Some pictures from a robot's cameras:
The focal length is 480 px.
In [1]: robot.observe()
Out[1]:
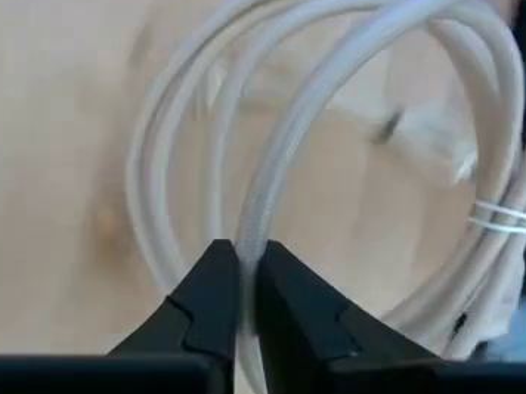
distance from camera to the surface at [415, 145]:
29.0 cm
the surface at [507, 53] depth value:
12.4 cm
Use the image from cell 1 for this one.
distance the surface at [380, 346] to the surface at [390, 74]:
23.9 cm
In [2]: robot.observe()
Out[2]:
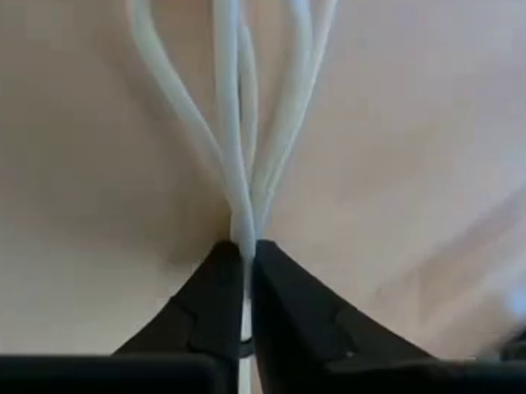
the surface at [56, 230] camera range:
8.5 cm
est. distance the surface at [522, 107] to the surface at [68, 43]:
13.1 cm
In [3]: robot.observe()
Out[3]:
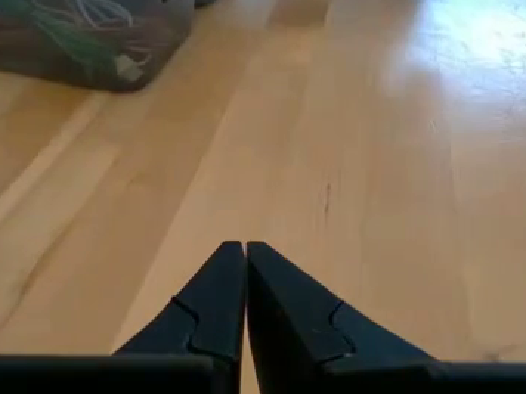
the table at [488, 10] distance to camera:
46.1 cm
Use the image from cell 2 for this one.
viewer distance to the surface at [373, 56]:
10.7 cm
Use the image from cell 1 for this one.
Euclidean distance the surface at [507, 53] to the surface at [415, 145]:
16.8 cm
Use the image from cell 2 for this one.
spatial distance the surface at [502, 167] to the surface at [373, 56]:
7.6 cm
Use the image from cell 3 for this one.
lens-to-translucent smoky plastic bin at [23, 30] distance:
30.1 cm
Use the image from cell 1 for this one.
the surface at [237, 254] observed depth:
9.7 cm
